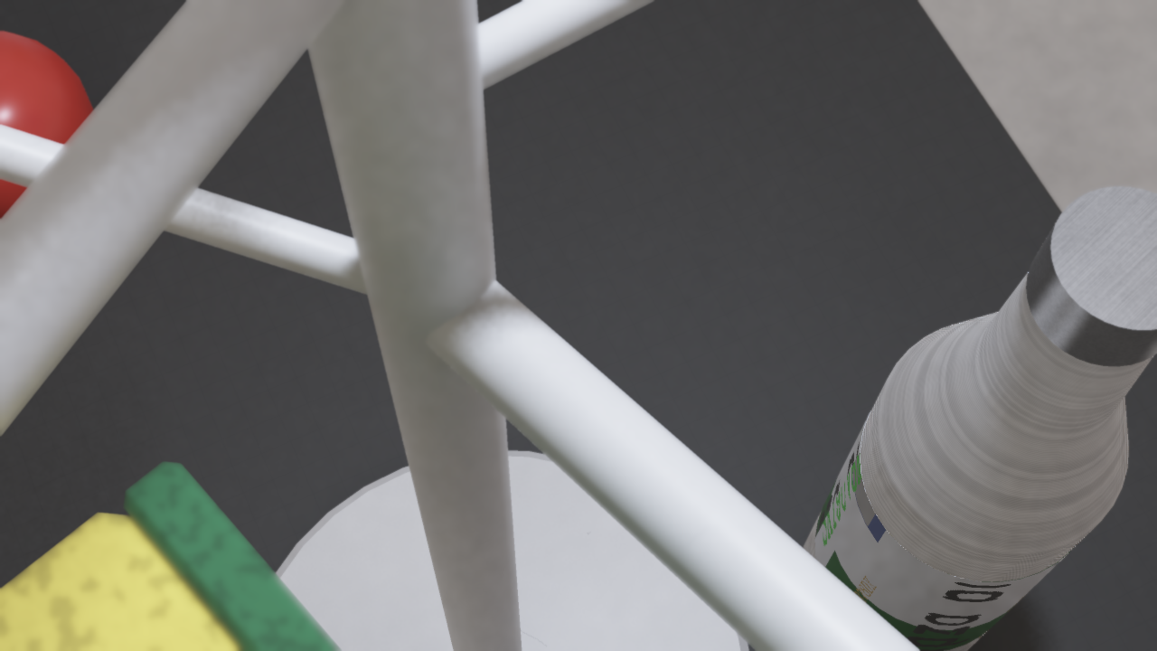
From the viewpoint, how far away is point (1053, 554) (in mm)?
375

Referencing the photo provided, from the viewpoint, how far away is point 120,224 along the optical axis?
0.125m

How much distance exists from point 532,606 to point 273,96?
0.704 feet

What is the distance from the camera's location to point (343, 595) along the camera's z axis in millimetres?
489

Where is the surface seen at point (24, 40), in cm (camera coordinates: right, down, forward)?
(-18.3, -9.4, 52.8)

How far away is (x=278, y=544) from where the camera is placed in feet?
1.671

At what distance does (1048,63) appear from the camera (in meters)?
1.487

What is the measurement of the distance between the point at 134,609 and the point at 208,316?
41.9 centimetres

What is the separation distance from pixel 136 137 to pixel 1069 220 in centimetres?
21.5

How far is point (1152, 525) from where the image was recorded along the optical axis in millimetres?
517

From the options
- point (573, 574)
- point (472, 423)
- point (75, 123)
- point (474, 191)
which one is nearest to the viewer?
point (474, 191)

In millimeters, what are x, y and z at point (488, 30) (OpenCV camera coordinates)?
(-10, -33, 176)

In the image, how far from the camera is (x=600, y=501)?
0.664ft

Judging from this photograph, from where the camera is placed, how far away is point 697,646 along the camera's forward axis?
48.4cm

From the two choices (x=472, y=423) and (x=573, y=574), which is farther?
(x=573, y=574)

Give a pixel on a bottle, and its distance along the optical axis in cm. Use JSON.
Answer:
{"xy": [1001, 435], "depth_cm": 34.4}

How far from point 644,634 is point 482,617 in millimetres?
137

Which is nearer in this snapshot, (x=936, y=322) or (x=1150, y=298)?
(x=1150, y=298)
